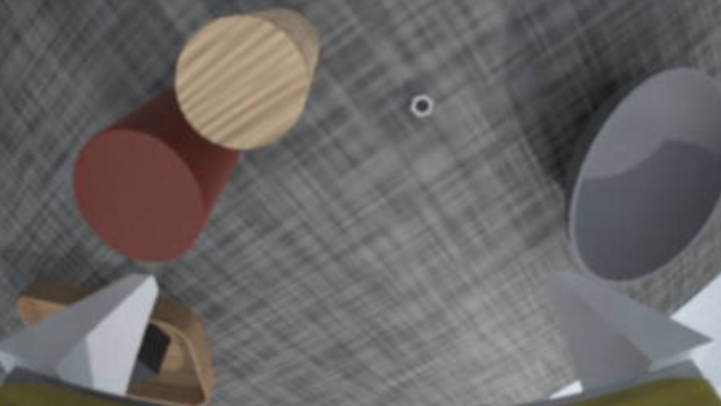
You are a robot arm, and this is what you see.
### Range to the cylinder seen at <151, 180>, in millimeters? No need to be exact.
127mm

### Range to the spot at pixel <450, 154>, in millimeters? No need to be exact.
200mm

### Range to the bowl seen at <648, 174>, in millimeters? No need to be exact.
206mm

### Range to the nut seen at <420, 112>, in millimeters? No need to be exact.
186mm

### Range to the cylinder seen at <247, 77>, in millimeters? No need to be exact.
102mm

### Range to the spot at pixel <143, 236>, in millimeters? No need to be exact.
136mm

